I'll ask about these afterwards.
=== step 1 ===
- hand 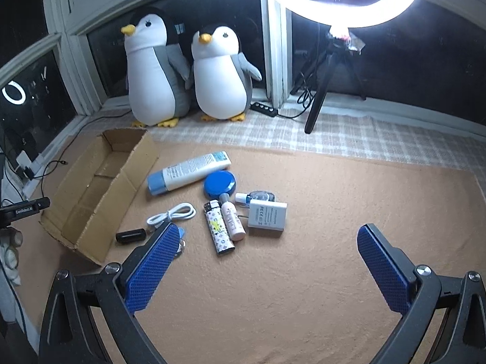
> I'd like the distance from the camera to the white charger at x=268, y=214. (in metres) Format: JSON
{"value_m": 0.259}
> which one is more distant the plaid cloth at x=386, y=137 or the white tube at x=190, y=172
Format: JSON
{"value": "plaid cloth"}
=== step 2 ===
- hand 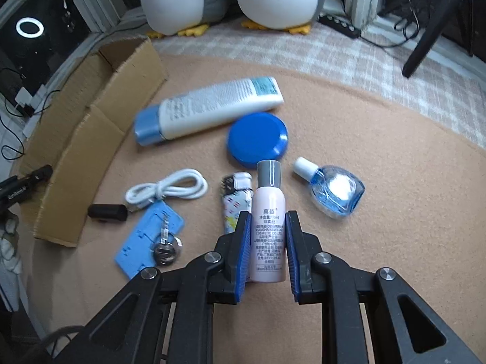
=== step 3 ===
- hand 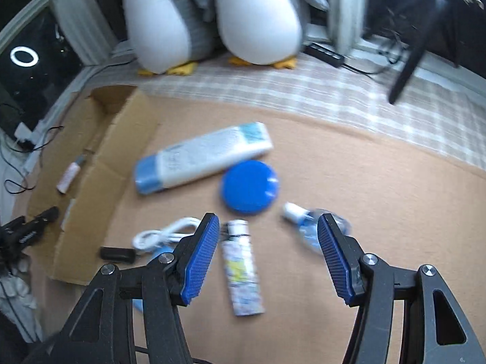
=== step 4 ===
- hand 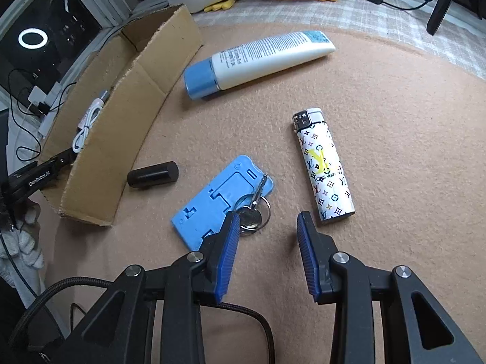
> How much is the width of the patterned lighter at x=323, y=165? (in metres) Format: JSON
{"value_m": 0.023}
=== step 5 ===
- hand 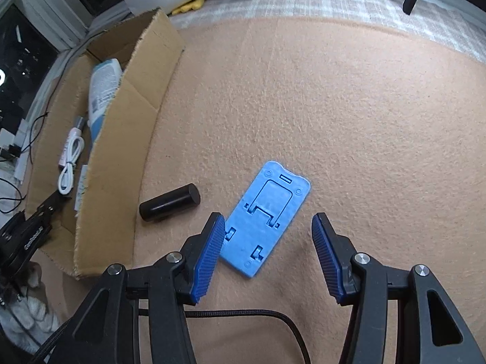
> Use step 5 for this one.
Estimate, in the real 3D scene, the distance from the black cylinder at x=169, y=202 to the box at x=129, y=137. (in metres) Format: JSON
{"value_m": 0.063}
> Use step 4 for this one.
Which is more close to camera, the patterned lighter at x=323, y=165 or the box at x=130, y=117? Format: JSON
{"value": "patterned lighter"}
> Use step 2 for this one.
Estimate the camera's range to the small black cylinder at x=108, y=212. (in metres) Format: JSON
{"value_m": 0.154}
